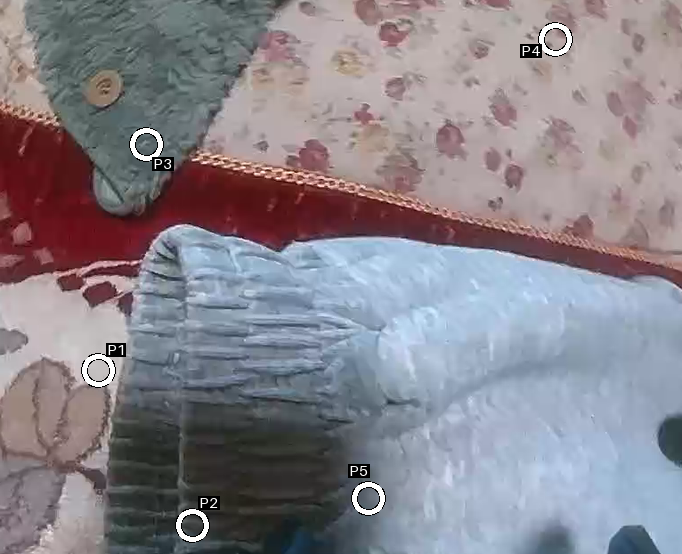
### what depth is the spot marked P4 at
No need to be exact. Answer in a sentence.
It's about 45 centimetres away.

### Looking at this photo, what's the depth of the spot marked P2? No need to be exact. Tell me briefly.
10 centimetres or so.

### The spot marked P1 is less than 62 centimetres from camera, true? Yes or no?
Yes.

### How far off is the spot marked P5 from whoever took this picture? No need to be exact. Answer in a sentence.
I'd say 11 centimetres.

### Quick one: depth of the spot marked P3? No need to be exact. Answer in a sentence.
The spot marked P3 sits about 37 centimetres away.

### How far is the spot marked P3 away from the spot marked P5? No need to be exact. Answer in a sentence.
It comes to 33 centimetres.

